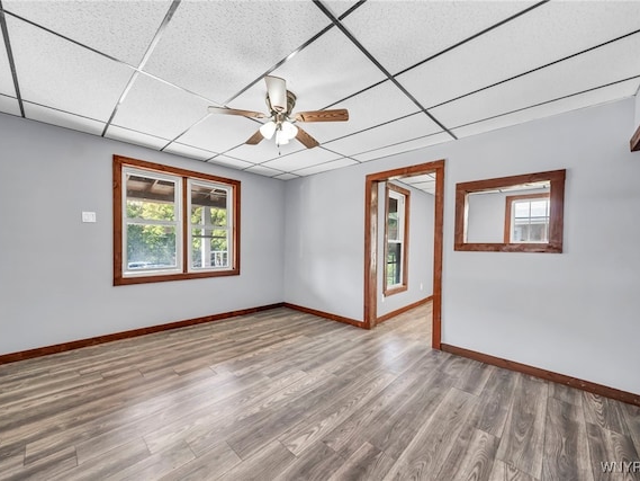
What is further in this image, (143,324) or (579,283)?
(143,324)

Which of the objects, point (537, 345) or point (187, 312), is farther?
point (187, 312)

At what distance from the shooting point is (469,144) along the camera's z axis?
124 inches

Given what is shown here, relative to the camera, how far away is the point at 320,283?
186 inches

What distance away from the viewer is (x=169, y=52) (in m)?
1.72

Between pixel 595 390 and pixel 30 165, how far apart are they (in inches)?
226

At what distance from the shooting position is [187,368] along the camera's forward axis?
8.61 ft

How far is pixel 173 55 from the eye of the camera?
1749mm

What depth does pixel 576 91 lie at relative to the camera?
224 cm

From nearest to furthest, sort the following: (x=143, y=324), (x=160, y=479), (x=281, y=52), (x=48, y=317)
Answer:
(x=160, y=479), (x=281, y=52), (x=48, y=317), (x=143, y=324)

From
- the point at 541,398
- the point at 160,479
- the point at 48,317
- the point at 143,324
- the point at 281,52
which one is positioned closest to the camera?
the point at 160,479

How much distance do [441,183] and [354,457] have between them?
2873 millimetres

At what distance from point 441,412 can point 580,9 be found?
258cm

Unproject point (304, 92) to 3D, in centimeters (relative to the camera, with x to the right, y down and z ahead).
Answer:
(-13, -118, 219)

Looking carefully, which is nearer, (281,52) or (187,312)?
(281,52)

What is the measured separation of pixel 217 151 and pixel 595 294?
4241 millimetres

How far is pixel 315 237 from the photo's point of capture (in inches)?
189

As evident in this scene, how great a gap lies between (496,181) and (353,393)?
2533 millimetres

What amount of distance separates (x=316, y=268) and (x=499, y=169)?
294 cm

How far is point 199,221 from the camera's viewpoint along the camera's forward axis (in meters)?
4.22

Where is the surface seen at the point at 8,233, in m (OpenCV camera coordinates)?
(-3.12, -0.07, 2.58)

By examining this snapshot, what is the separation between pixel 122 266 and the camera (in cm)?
334

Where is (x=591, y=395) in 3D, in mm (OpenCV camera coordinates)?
(2259, 1301, 2396)
